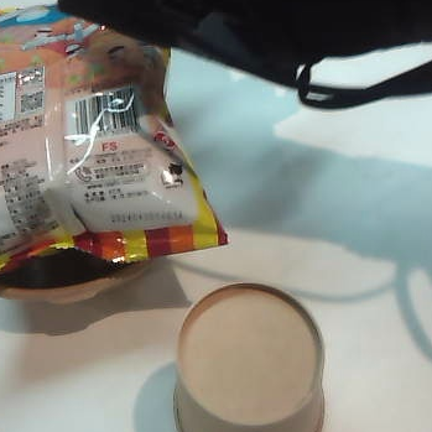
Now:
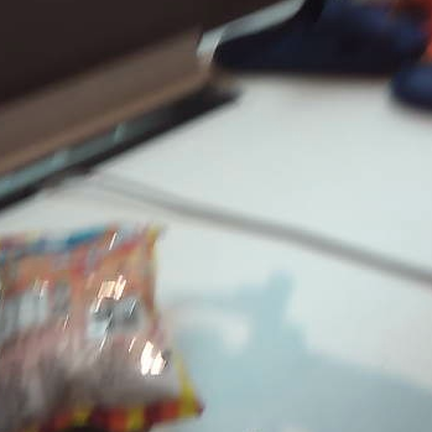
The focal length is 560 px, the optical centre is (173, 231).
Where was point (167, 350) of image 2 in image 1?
[178, 163]
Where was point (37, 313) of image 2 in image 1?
[2, 109]
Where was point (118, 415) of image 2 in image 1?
[112, 240]
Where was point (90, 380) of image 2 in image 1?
[73, 197]
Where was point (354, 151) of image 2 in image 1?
out of view
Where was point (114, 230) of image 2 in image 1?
out of view
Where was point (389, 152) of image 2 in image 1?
out of view
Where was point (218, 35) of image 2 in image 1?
out of view
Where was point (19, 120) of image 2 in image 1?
out of view
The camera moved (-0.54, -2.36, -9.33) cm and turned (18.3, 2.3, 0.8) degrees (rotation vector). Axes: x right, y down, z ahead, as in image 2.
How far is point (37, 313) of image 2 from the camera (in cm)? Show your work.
Same point in image 1: (2, 109)
Lens distortion: small
With the camera's turn undone = (2, 109) rotated by (-18.3, -2.3, -0.8) degrees = (-20, 292)
Shift in x = -20 − 37 = -57 px
Pixels from centre = -20 − 173 = -193 px
Depth = (focal length × move right − pixels from centre × move ahead) ÷ shift = (560 × (-0.54) − (-193) × (-9.33)) ÷ (-57) = (-302.4 − 1800.69) ÷ (-57) = -2103.09 ÷ (-57) = 36.9 cm
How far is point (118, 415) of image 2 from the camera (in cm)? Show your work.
Same point in image 1: (112, 240)
Lens distortion: small
With the camera's turn undone = (112, 240) rotated by (-18.3, -2.3, -0.8) degrees = (86, 428)
Shift in x = 86 − 118 = -32 px
Pixels from centre = 86 − 173 = -87 px
Depth = (focal length × move right − pixels from centre × move ahead) ÷ shift = (560 × (-0.54) − (-87) × (-9.33)) ÷ (-32) = (-302.4 − 811.71) ÷ (-32) = -1114.11 ÷ (-32) = 34.8 cm
